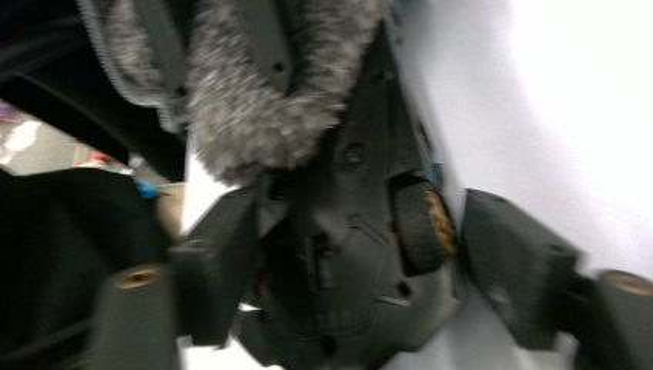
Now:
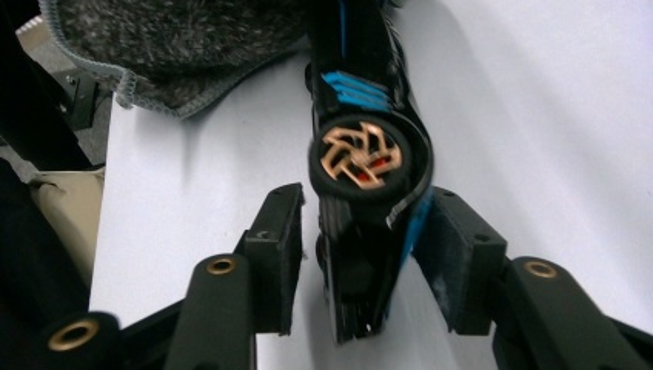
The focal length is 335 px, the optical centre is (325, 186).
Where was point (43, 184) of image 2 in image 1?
[161, 195]
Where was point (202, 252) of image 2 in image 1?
hidden
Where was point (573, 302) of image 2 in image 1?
on the gripper
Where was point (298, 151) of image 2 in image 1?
hidden
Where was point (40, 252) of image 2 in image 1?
[159, 254]
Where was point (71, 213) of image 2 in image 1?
[181, 219]
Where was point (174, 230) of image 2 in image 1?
hidden
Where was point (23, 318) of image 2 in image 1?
hidden
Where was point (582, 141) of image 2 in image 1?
out of view
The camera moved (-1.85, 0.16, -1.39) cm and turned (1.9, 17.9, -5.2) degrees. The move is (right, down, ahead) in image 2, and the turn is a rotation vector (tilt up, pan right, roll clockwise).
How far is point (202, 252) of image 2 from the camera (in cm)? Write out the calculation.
Match in image 1: hidden, so can't triangulate
Depth by eye ≈ 12.9 cm
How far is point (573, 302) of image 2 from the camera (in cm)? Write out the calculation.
Match in image 1: it moves with the camera, so can't triangulate
Depth by eye ≈ 5.3 cm
